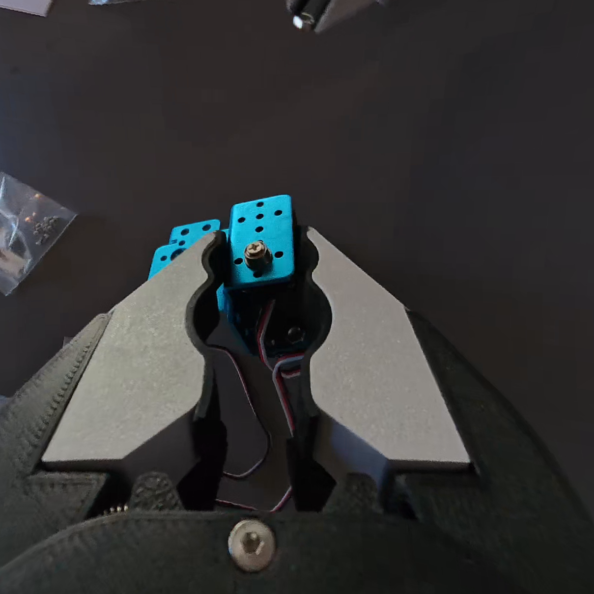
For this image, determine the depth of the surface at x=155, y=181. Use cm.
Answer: It's roughly 19.9 centimetres from the lens.
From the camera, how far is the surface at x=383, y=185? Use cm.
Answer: About 17.9 centimetres from the camera.
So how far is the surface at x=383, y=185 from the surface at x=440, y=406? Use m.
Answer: My estimate is 0.125 metres.
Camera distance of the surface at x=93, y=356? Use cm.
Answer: Looks like 8.0 centimetres.
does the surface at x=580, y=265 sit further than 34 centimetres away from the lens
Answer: No.
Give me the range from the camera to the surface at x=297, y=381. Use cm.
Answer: Roughly 17.7 centimetres.
